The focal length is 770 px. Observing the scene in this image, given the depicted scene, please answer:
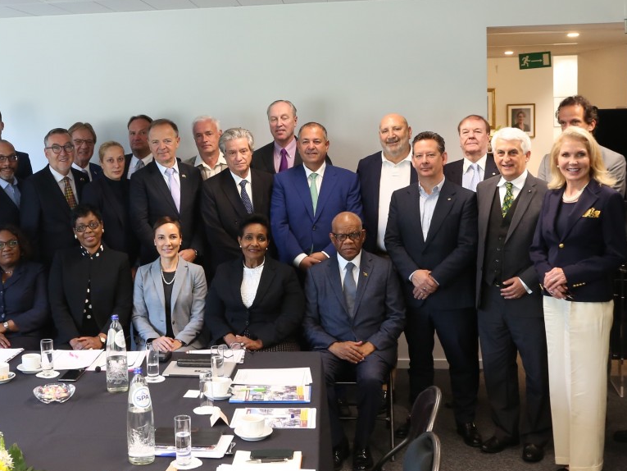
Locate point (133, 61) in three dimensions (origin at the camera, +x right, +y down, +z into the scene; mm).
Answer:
(-1713, -1658, 7073)

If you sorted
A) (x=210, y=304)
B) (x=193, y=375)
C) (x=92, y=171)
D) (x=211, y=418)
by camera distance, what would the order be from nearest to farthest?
(x=211, y=418)
(x=193, y=375)
(x=210, y=304)
(x=92, y=171)

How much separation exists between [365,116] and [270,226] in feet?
6.89

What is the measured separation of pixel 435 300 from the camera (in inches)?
199

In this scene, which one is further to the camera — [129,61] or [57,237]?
[129,61]

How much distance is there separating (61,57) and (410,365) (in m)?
4.34

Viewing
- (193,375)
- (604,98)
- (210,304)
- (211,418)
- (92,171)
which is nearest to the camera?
(211,418)

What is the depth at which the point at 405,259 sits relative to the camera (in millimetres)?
5055

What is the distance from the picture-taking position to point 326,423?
11.4 ft

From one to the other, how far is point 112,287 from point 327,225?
149cm

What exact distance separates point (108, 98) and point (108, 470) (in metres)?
5.11

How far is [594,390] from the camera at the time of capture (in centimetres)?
449

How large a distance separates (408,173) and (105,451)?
3.21 metres

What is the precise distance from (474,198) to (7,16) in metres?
4.76

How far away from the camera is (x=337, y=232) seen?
4699mm

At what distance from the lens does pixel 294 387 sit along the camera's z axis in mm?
3483

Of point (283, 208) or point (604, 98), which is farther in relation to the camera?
point (604, 98)

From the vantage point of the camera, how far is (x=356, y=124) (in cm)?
703

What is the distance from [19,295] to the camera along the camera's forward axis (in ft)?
15.7

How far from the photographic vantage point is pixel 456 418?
522 centimetres

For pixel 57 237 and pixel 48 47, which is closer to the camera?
pixel 57 237

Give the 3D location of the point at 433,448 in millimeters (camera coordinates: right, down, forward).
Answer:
(396, 713, 2725)

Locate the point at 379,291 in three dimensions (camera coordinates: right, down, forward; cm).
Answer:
(39, 34, 480)
